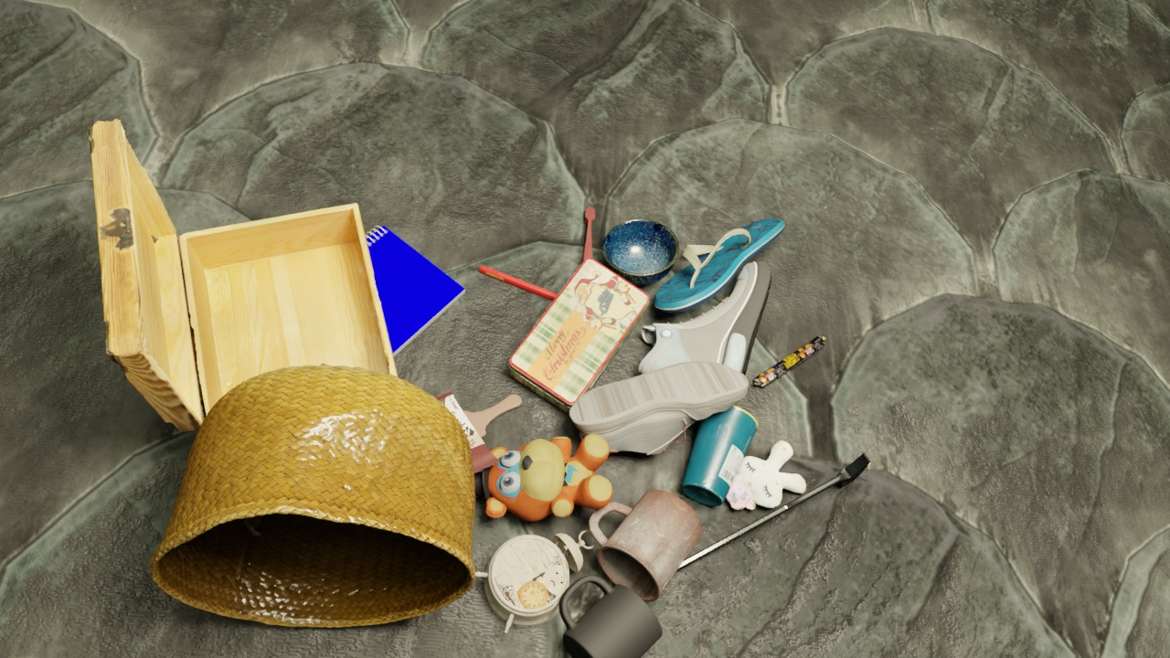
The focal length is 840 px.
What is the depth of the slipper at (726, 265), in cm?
126.9
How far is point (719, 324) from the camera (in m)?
1.177
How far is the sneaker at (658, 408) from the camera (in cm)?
111.1
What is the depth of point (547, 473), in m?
1.000
